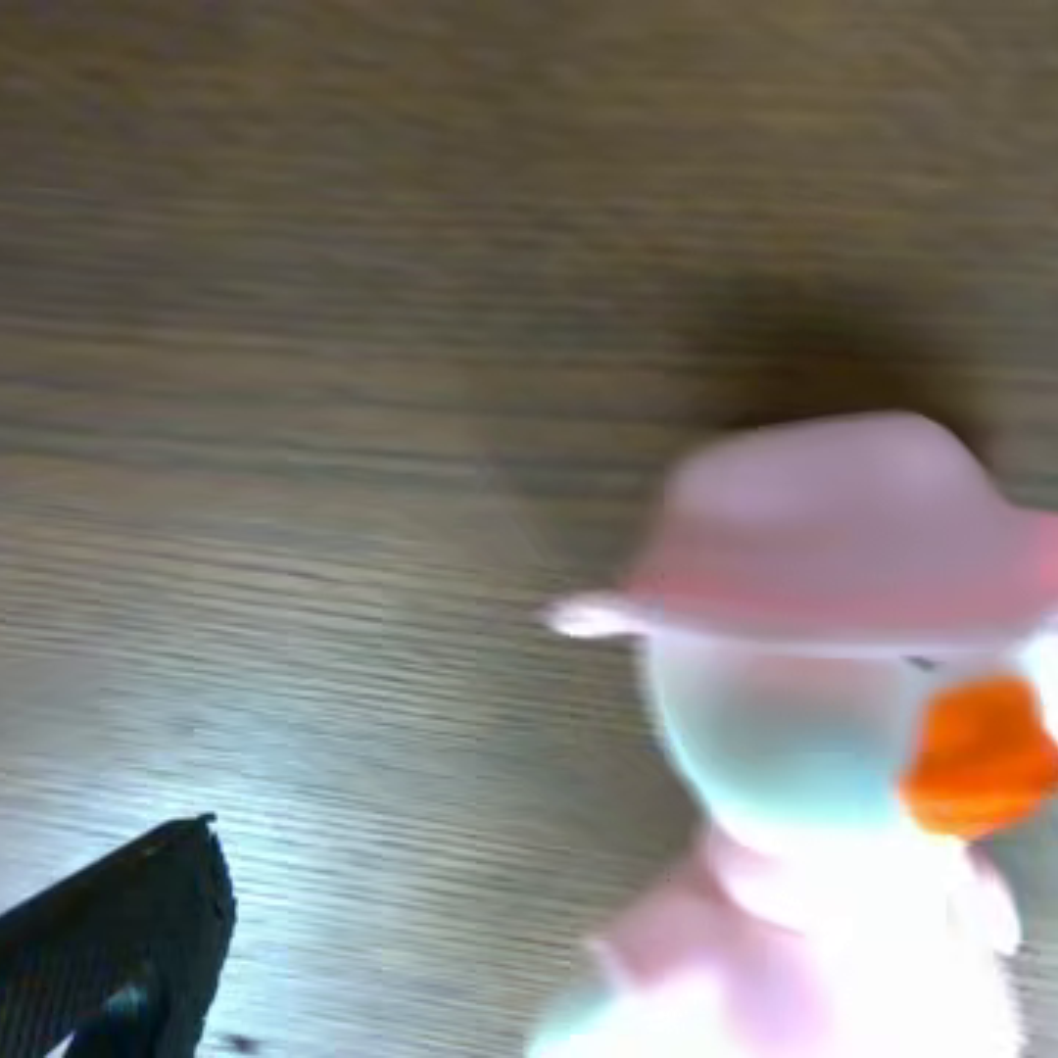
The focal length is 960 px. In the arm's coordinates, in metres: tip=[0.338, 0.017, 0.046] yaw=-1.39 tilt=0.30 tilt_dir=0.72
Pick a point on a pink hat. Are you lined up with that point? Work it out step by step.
Pink hat: pixel (850, 542)
Going straight down, the gripper lands at: (678, 804)
Error right in the image ≈ 0.019 m
Error up in the image ≈ 0.029 m
Image right, in the arm's axes = (cos(yaw), sin(yaw)) = (cos(-1.39), sin(-1.39)) = (0.180, -0.984)
Image up, in the arm's axes = (-sin(yaw), cos(yaw)) = (0.984, 0.180)
Move = error right · image right + error up · image up = 0.019 · (0.180, -0.984) + 0.029 · (0.984, 0.180) = (0.032, -0.013) m
Goal = tip + move = (0.338, 0.017) + (0.032, -0.013) = (0.370, 0.004) m
Length of the move = √(0.032² + (-0.013)²) = 0.035 m
Lined up (within 0.02 m)? 0.035 ≥ 0.02, so no
